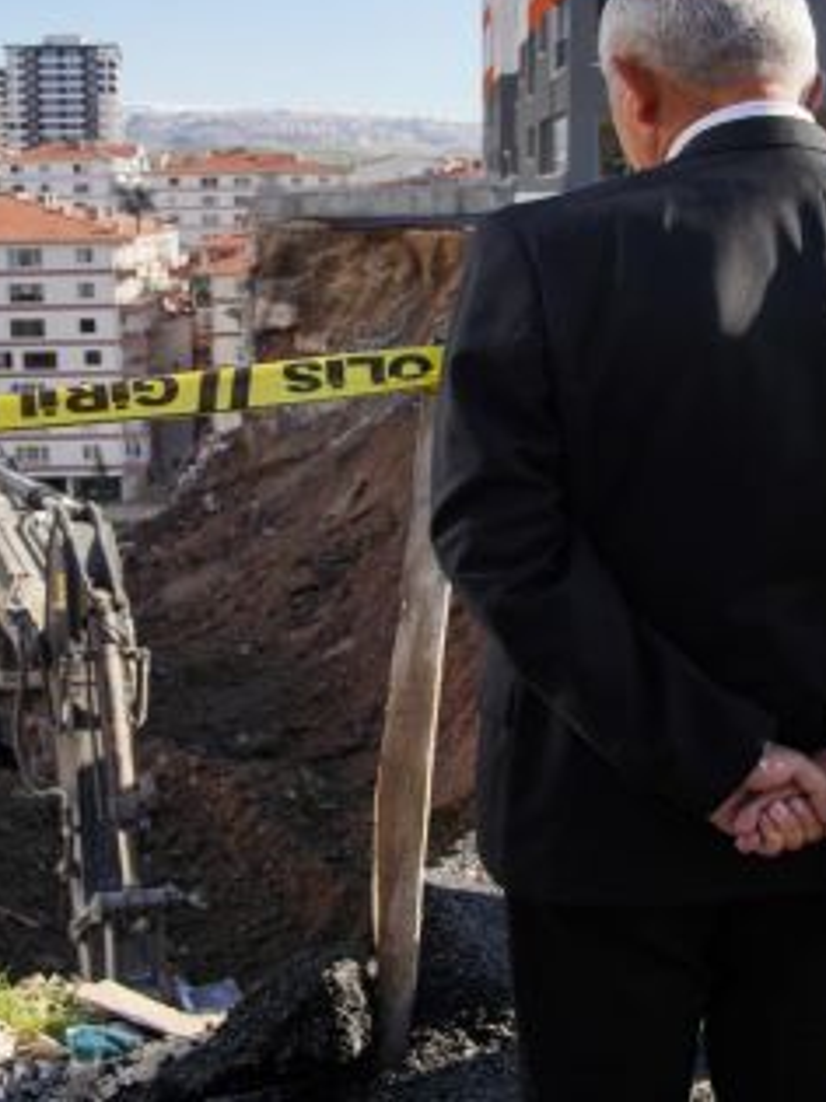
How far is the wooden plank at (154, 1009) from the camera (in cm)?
381.6
